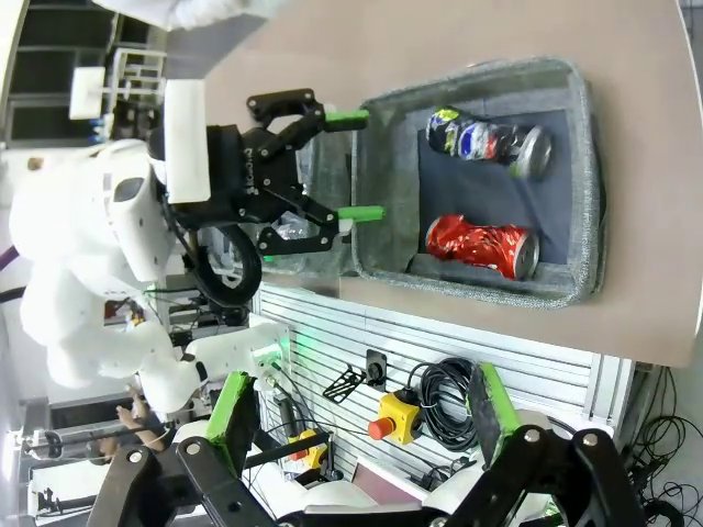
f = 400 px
[request] Check if the crushed red can near (480, 245) is closer to camera than pixel (674, 239).
[A] No [B] Yes
[reply] A
[request] How far away from the viewer does the blue-red logo near (489, 141) sit?
[A] 71.8cm [B] 37.1cm [C] 269.1cm [D] 139.0cm
[reply] B
[request] Tell me the distance from the camera to pixel (403, 387).
[A] 76.0cm [B] 129.9cm
[reply] A
[request] distance camera pixel (209, 271)
[A] 33.3cm [B] 130.5cm [C] 52.5cm [D] 82.8cm
[reply] A
[request] Estimate how far from the lens pixel (130, 54) is.
[A] 386.6cm [B] 178.3cm [C] 82.2cm
[reply] A
